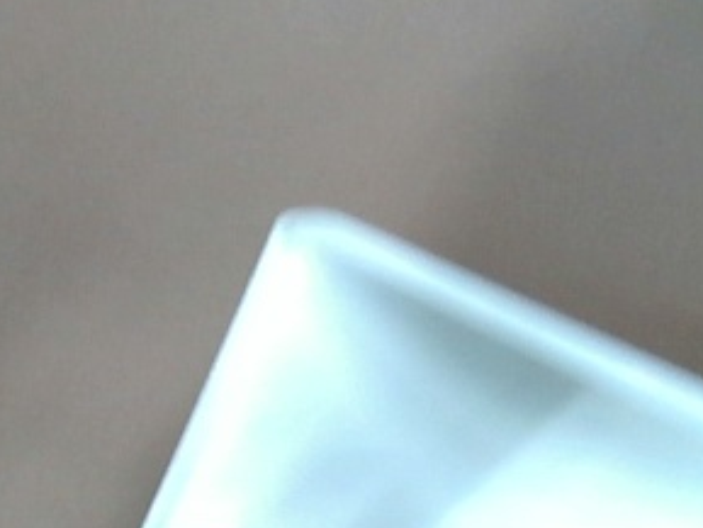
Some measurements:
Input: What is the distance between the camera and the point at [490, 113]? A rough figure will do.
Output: The point at [490, 113] lies at roughly 34 centimetres from the camera.
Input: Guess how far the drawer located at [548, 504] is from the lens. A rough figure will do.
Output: The distance from the camera to the drawer located at [548, 504] comes out to 33 centimetres.
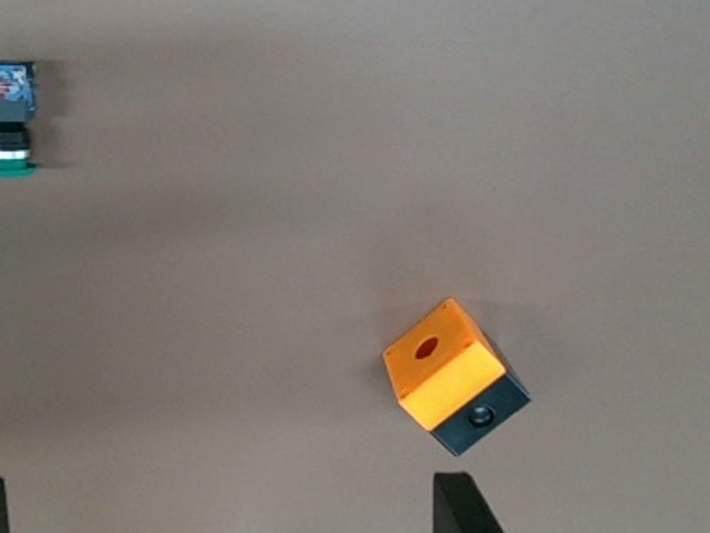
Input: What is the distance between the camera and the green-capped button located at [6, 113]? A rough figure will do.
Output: The green-capped button located at [6, 113] lies at roughly 45 centimetres from the camera.
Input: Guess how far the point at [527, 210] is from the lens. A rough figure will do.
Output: The distance from the camera to the point at [527, 210] comes out to 56 centimetres.
